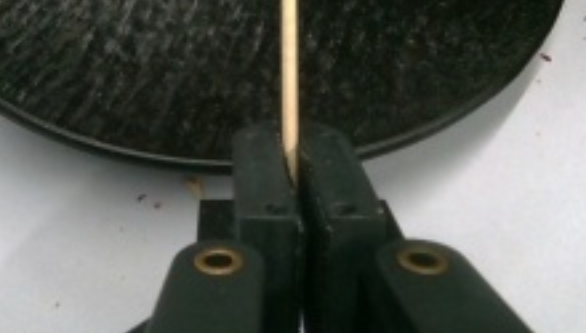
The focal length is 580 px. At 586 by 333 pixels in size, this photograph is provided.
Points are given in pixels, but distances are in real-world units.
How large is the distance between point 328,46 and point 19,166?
0.089 m

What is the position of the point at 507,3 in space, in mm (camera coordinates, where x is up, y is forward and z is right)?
(46, 167, 59)

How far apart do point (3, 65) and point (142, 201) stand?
0.157ft

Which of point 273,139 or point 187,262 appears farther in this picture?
point 273,139

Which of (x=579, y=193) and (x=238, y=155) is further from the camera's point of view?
(x=579, y=193)

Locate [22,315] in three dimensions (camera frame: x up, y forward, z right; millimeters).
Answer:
(-35, 129, -63)

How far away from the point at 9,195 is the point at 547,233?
139 millimetres

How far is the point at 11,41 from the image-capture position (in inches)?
5.47

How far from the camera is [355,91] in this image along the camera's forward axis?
5.86 inches

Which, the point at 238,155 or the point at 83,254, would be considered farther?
the point at 83,254

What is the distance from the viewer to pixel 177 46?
6.04 inches

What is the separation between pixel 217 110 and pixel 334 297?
0.075m

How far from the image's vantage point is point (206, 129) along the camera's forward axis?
135 millimetres

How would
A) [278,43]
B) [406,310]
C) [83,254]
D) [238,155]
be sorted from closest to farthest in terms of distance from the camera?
[406,310] → [238,155] → [83,254] → [278,43]

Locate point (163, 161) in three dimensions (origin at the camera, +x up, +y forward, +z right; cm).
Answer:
(0.1, 12.6, -2.9)

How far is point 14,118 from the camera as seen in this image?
4.92 inches

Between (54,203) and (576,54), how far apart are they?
0.529 feet

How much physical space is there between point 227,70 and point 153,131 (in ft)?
0.099

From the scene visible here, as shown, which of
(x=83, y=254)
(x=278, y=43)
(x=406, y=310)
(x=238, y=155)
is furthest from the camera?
(x=278, y=43)

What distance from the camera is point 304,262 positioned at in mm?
84

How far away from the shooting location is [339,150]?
0.300 ft

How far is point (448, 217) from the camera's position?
0.157 m

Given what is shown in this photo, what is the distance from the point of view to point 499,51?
0.157m
